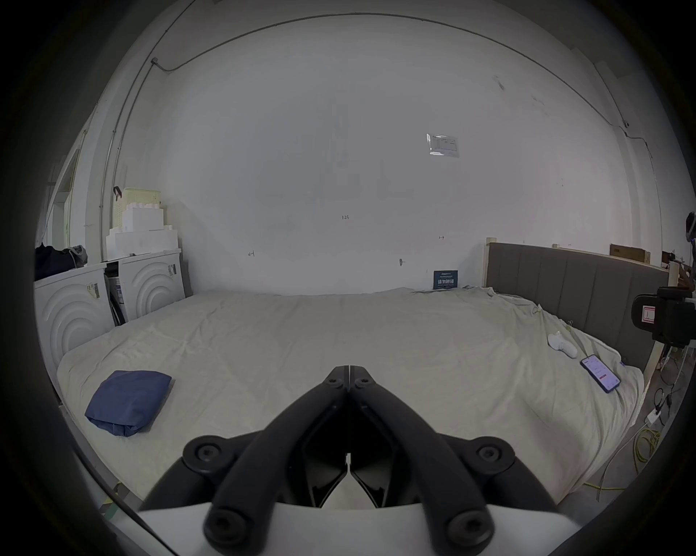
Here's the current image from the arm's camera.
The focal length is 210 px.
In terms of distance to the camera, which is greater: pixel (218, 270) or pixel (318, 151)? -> pixel (218, 270)
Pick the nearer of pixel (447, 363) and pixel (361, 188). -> pixel (447, 363)
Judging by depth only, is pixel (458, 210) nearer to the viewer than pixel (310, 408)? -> No.
